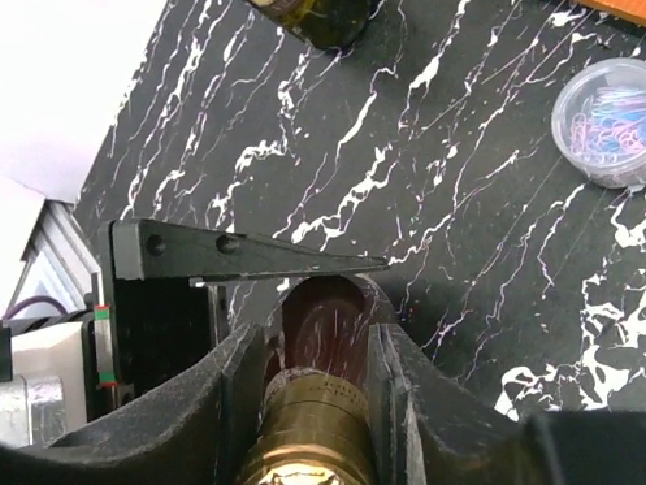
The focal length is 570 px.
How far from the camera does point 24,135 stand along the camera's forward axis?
0.681m

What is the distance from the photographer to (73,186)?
746 millimetres

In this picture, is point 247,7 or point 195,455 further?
point 247,7

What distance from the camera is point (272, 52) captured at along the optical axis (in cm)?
54.0

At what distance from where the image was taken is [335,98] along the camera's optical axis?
48.0 centimetres

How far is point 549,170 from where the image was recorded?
0.355 m

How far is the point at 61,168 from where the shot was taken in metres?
0.731

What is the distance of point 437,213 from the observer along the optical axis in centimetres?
40.1

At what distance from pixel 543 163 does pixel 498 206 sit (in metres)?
0.039

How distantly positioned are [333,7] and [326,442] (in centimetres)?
40.1

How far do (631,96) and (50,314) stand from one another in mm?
698

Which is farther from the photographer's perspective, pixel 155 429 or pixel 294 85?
pixel 294 85

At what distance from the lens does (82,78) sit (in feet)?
2.254

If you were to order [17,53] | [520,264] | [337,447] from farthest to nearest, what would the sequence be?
[17,53]
[520,264]
[337,447]

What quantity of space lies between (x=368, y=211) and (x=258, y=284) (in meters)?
0.128

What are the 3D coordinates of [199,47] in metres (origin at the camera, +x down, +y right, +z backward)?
(-0.207, -0.131, -0.614)

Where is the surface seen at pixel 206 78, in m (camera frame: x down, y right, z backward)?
(-0.169, -0.121, -0.598)

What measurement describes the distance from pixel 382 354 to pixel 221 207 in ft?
1.481

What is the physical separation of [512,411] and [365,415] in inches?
9.89

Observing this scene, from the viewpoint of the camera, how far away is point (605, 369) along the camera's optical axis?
31.4 centimetres

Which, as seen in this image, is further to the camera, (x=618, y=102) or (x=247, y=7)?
(x=247, y=7)

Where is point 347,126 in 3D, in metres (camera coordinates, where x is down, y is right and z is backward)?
(-0.094, 0.021, -0.467)

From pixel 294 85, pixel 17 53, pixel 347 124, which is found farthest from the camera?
pixel 17 53
